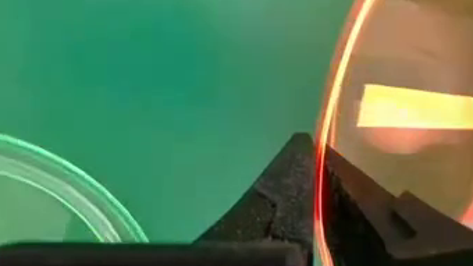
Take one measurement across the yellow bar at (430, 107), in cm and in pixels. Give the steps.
Actual size ≈ 1.3 cm
Edges: (430, 128), (431, 92)
Apparent size = √((431 - 430)² + (128 - 92)²) = 36 px
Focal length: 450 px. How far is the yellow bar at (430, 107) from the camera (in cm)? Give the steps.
Distance from the camera = focal length × actual size / apparent size = 450 × 1.3 / 36 = 16.2 cm
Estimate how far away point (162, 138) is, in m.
0.159
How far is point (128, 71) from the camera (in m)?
0.153
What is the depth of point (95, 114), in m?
0.152
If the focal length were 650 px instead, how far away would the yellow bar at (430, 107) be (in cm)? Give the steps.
Distance from the camera = focal length × actual size / apparent size = 650 × 1.3 / 36 = 23.5 cm
